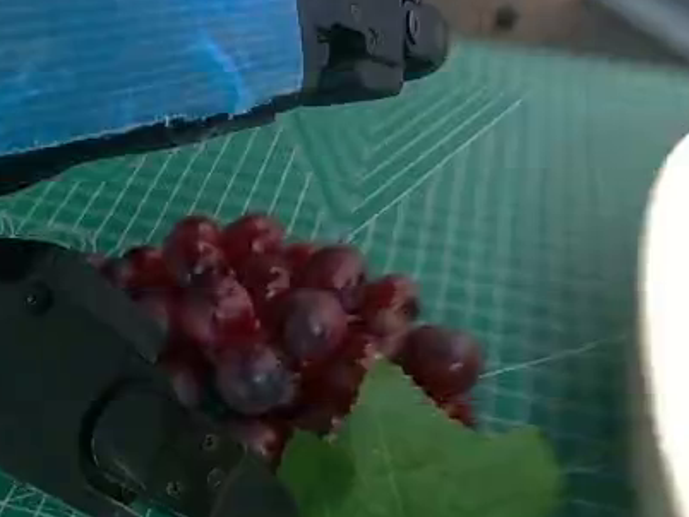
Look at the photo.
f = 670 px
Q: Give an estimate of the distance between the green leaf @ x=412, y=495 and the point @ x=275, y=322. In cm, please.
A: about 5.2 centimetres
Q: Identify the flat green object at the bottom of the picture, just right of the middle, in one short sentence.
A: It is a green leaf.
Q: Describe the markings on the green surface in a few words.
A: Thin, pale grid and diagonal lines
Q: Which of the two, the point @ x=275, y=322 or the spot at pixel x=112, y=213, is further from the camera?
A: the spot at pixel x=112, y=213
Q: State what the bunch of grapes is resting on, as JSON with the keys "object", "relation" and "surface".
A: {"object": "bunch of grapes", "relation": "on", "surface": "green mat"}
